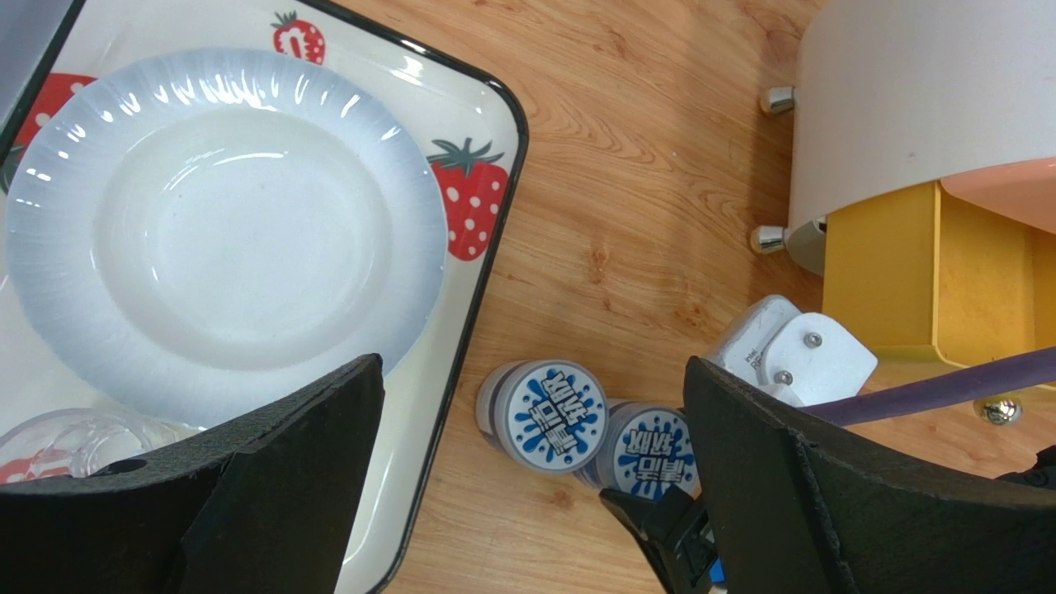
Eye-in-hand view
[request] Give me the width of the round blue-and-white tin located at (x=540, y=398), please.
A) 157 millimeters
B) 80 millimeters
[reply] B)
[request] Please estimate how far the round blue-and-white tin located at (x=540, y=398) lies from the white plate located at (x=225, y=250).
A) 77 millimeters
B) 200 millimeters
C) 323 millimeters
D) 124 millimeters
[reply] B)
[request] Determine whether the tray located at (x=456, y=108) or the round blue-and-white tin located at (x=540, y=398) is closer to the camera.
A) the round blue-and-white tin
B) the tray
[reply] A)
